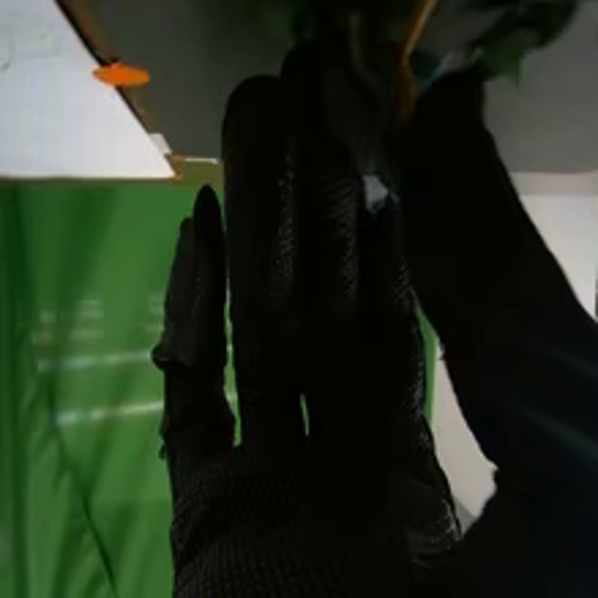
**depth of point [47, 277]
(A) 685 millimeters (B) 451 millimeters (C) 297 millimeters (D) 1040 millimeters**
(D) 1040 millimeters

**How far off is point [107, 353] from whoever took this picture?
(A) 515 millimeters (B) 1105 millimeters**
(B) 1105 millimeters

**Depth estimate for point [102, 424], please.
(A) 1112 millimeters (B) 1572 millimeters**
(A) 1112 millimeters

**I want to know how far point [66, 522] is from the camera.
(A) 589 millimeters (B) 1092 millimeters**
(B) 1092 millimeters

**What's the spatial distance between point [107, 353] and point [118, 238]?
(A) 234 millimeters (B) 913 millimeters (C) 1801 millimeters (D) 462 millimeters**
(A) 234 millimeters

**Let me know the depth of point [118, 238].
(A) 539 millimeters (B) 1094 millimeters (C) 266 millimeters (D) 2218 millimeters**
(B) 1094 millimeters

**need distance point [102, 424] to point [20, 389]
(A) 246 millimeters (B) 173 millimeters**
(A) 246 millimeters

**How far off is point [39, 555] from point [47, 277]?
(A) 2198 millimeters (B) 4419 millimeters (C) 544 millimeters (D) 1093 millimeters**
(C) 544 millimeters

